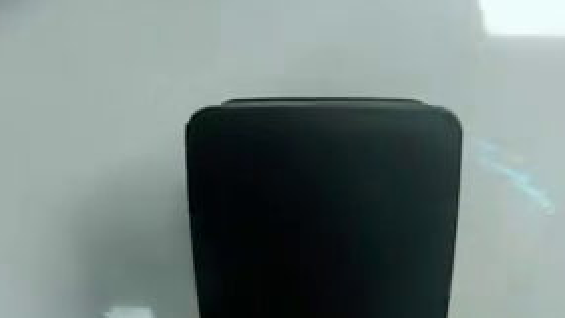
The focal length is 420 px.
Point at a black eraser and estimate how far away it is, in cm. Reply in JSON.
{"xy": [325, 283], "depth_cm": 7.8}
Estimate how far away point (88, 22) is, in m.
0.11
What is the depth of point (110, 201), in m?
0.11
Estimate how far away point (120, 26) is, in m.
0.11
